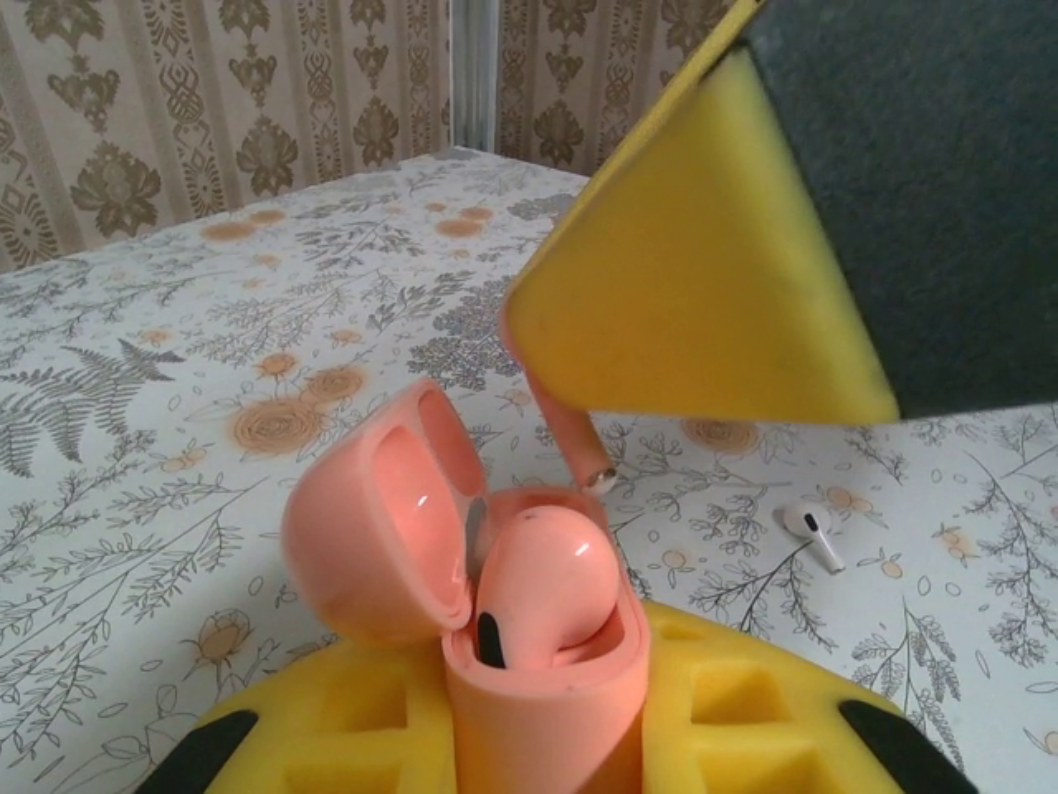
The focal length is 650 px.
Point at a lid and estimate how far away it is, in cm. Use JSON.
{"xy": [376, 520], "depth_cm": 5.4}
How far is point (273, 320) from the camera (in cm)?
39.5
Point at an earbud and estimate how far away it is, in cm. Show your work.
Location: (549, 583)
Endpoints: (478, 588), (617, 588)
Span in pixels = 617 - 478 = 139 px
Physical span ~ 1.4 cm
Distance = focal length * physical span / span in pixels = 650 * 1.4 / 139 = 6.5 cm
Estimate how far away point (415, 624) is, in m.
0.059
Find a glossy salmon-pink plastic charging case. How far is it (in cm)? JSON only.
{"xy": [414, 525], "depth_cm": 6.6}
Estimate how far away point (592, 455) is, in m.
0.086
